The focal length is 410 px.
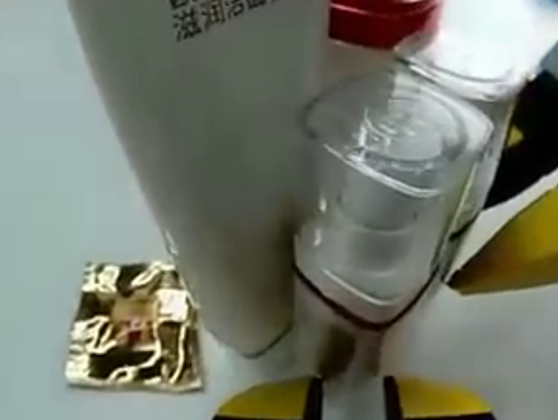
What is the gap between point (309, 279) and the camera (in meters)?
0.087

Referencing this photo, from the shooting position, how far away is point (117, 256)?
19.1 centimetres

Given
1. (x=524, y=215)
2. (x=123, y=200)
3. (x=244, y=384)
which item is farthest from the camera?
(x=123, y=200)

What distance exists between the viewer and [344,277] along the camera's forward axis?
7.8 cm

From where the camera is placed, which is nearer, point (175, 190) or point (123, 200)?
point (175, 190)

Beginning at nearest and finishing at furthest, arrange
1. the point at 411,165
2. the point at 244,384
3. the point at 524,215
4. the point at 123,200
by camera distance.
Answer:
the point at 411,165
the point at 524,215
the point at 244,384
the point at 123,200

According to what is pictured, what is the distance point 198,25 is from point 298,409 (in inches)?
3.52

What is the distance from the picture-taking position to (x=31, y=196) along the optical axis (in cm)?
22.1

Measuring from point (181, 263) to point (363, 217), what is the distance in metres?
0.042

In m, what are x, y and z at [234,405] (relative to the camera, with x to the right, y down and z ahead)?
(-0.013, 0.050, 0.097)

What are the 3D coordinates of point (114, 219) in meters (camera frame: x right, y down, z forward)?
(-0.089, 0.005, 0.207)

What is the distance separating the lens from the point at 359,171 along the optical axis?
0.068 m

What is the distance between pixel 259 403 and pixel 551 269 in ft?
0.281

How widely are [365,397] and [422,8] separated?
5.28 inches

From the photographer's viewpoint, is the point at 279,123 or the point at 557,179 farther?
the point at 557,179

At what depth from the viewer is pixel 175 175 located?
0.214ft

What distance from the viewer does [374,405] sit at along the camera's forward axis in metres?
0.140

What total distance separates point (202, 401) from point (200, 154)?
11.7cm

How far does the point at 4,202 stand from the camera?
21.8 cm

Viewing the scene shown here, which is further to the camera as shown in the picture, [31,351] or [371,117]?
[31,351]

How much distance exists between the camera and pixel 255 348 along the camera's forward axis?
12.3 cm

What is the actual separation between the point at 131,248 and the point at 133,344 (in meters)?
0.052

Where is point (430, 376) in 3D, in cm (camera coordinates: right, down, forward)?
(5.9, 6.8, 14.5)
